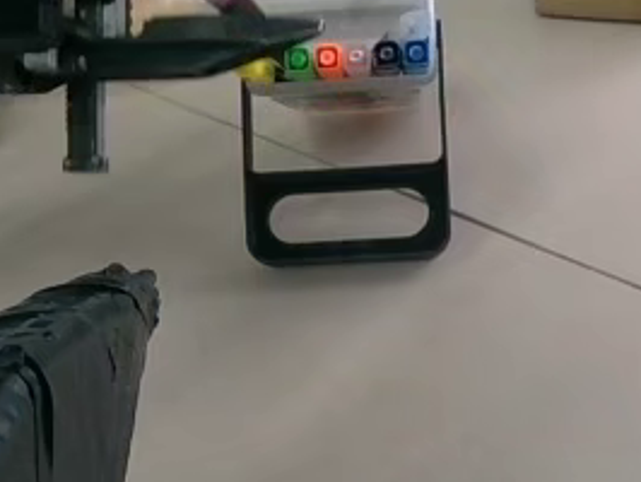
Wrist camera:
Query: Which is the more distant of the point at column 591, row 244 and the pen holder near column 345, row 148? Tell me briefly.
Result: Probably the pen holder near column 345, row 148.
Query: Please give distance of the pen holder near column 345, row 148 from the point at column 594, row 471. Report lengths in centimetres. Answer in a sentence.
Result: They're about 21.4 centimetres apart.
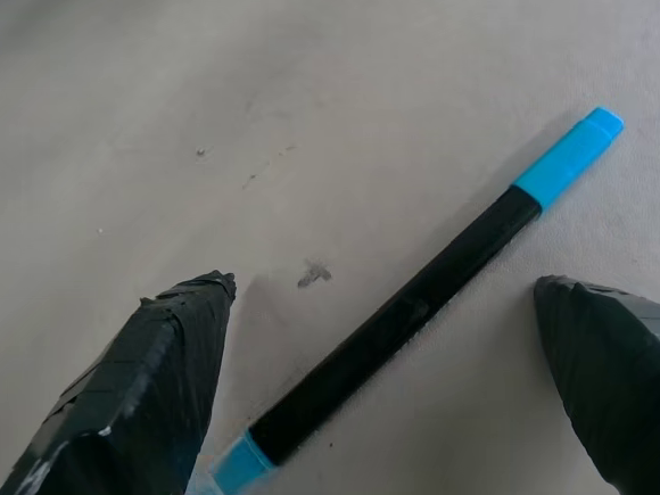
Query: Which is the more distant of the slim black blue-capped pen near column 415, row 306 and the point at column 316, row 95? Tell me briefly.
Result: Probably the point at column 316, row 95.
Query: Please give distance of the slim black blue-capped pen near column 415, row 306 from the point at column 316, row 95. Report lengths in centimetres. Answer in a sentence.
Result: They're about 7.3 centimetres apart.
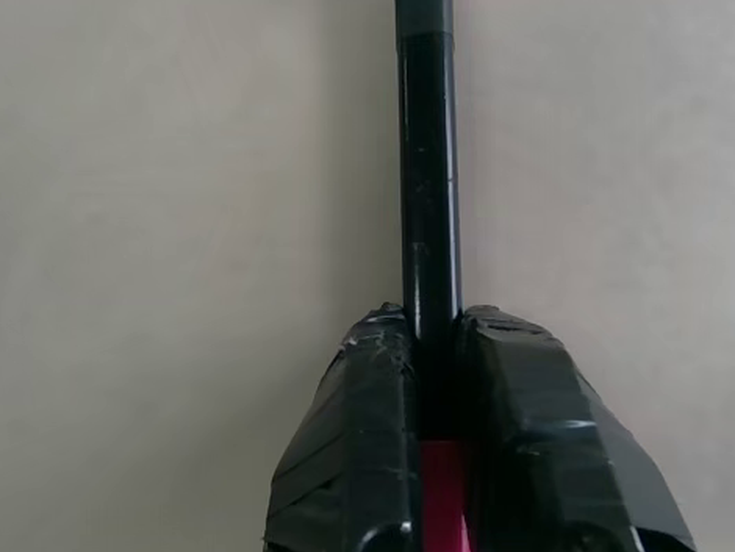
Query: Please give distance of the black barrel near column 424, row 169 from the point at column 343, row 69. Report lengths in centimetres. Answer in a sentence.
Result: They're about 3.0 centimetres apart.
